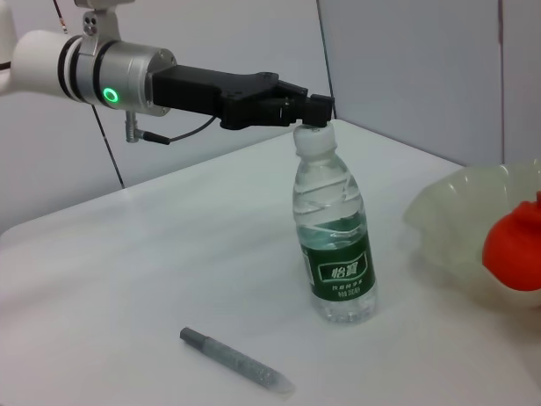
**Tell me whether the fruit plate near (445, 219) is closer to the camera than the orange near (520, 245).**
No

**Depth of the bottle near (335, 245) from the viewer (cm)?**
About 43.2 cm

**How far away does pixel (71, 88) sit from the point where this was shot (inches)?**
About 17.7 in

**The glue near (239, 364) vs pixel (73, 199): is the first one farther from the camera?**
No

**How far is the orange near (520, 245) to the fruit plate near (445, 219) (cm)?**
About 10.1 cm

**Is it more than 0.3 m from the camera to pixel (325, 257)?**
Yes

